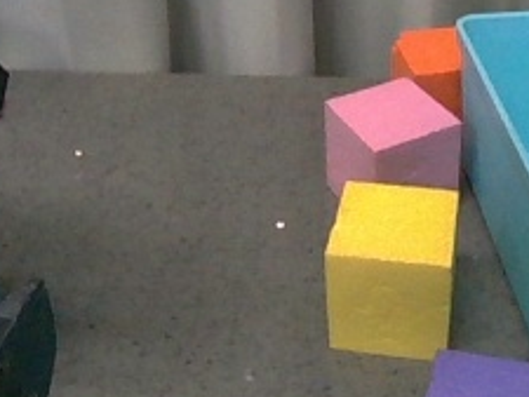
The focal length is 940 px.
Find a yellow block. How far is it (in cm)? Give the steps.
Location: (391, 254)
Endpoints: (383, 353), (395, 187)
Size in pixels = √((395 − 383)² + (353 − 187)²) = 166 px
True size ≈ 8.1 cm
Depth = focal length × true size / size in pixels = 940 × 8.1 / 166 = 45.9 cm
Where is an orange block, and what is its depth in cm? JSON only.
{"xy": [426, 55], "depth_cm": 62.2}
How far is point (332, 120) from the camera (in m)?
0.556
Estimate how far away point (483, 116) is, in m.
0.527
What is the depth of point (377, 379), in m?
0.450
